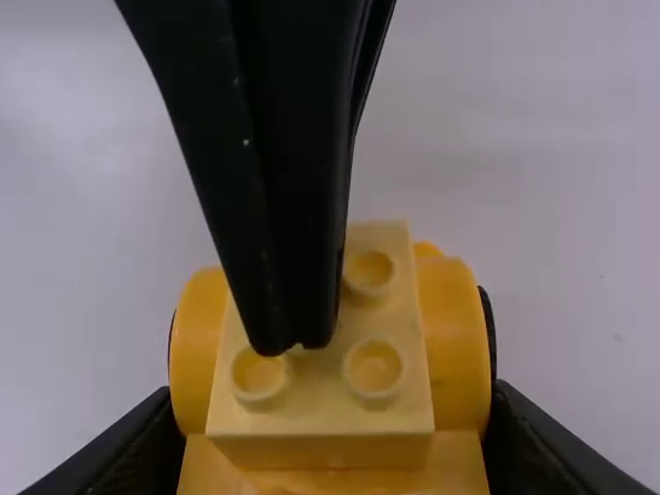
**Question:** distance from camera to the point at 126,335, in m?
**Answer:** 0.120 metres.

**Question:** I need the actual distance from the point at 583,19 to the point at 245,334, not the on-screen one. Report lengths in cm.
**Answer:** 18.8 centimetres.

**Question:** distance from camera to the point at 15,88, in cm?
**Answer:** 19.4 centimetres.

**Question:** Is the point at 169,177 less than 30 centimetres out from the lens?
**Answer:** Yes.

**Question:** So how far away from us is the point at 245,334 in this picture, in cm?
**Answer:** 7.1 centimetres.

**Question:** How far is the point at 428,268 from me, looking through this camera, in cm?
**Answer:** 8.5 centimetres.

